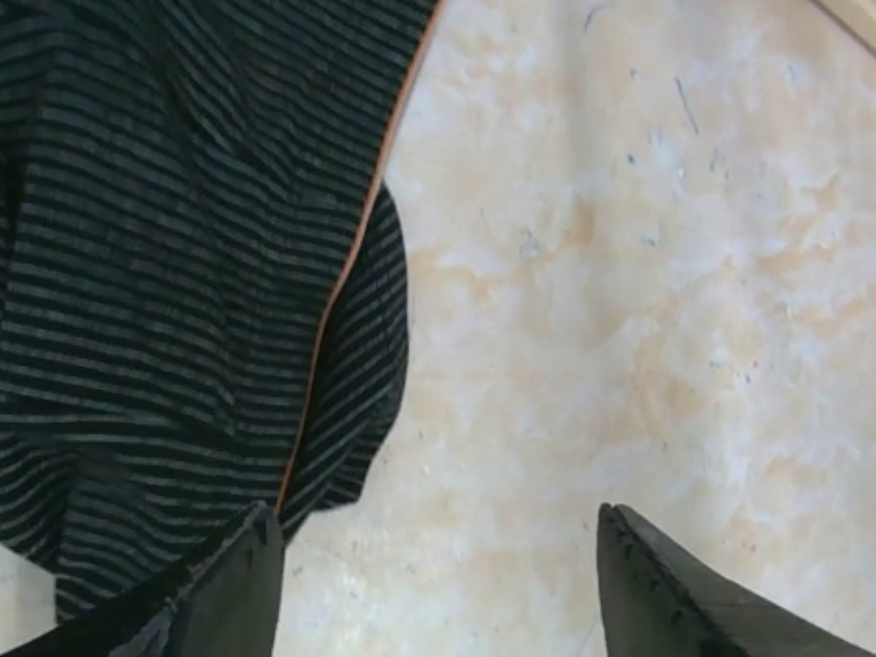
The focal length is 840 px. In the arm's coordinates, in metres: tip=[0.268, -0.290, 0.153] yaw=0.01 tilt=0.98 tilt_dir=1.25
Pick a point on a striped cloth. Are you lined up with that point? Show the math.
Striped cloth: pixel (90, 123)
Spot straight below the gripper: (252, 488)
Error right in the image ≈ -0.054 m
Error up in the image ≈ 0.098 m
Image right, in the arm's axes = (cos(yaw), sin(yaw)) = (cos(0.01), sin(0.01)) = (1.000, 0.010)
Image up, in the arm's axes = (-sin(yaw), cos(yaw)) = (-0.010, 1.000)
Move = error right × image right + error up × image up = -0.054 × (1.000, 0.010) + 0.098 × (-0.010, 1.000) = (-0.055, 0.097) m
Goal = tip + move = (0.268, -0.290) + (-0.055, 0.097) = (0.213, -0.193) m
Length of the move = √((-0.055)² + 0.097²) = 0.112 m
Lined up (within 0.02 m)? 0.112 ≥ 0.02, so no
